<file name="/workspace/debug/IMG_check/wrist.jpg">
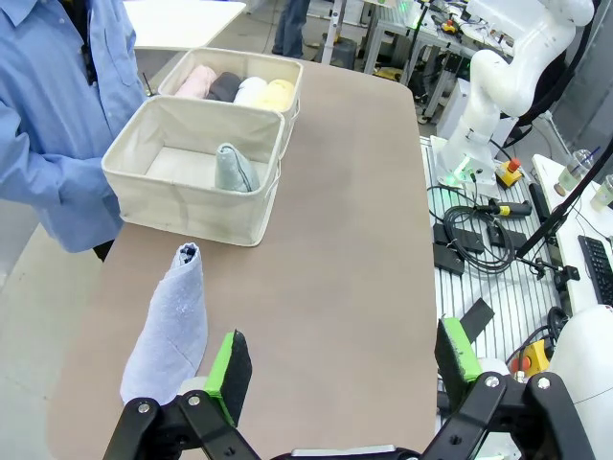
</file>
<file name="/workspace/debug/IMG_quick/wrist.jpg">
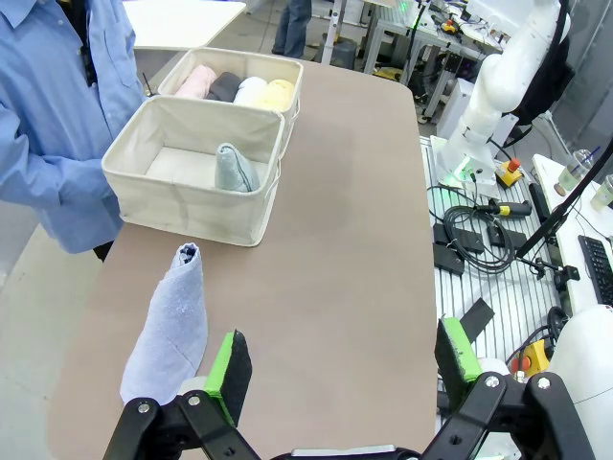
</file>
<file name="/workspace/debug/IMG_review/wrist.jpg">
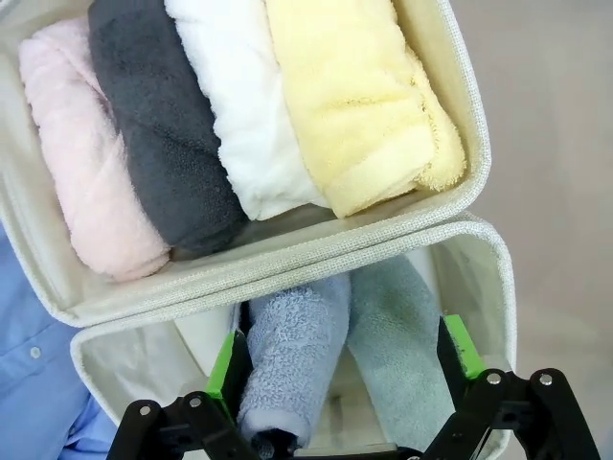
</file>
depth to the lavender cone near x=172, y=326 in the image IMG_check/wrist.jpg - 40.7 cm
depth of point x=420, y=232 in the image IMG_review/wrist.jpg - 15.7 cm
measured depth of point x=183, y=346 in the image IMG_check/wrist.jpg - 42.9 cm
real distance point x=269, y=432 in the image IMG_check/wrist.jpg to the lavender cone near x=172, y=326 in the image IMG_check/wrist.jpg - 20.3 cm
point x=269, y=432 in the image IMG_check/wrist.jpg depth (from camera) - 43.4 cm
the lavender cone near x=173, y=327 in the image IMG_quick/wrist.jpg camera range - 40.9 cm
